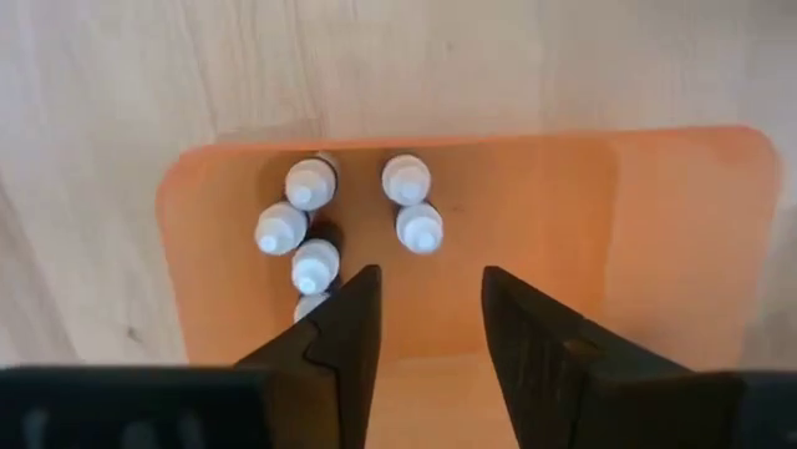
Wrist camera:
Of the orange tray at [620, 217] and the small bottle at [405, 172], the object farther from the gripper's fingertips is the orange tray.
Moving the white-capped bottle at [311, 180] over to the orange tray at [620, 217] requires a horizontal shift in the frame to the right.
